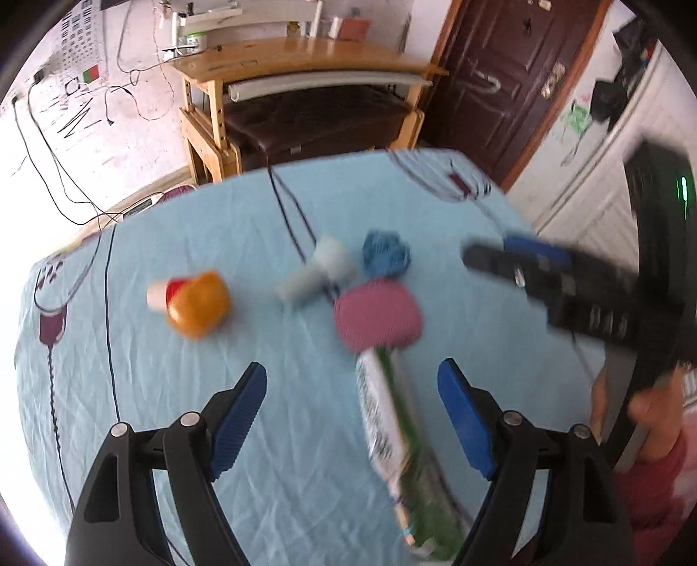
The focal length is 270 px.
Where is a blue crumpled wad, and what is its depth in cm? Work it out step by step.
Location: (386, 255)
Endpoints: (362, 254), (410, 254)
Apparent size = 410 - 362 = 48 px
True size ≈ 3.2 cm
Distance = focal length * true size / apparent size = 270 * 3.2 / 48 = 18.0 cm
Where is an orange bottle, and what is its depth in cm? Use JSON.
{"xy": [198, 303], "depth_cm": 12.1}
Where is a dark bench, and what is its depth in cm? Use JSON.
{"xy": [314, 118], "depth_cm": 81.1}
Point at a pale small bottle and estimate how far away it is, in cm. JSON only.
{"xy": [316, 272], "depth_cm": 15.8}
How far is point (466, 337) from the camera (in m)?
0.179
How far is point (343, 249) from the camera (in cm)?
16.1
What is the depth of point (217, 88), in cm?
49.6
